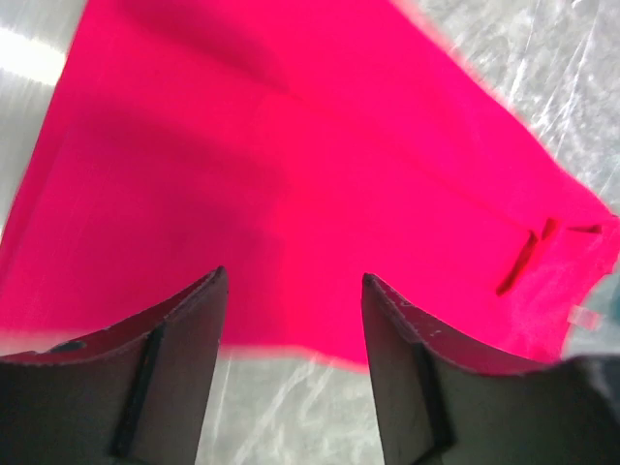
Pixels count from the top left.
The gripper's remaining advance to be level with the red cloth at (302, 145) is 115 millimetres.
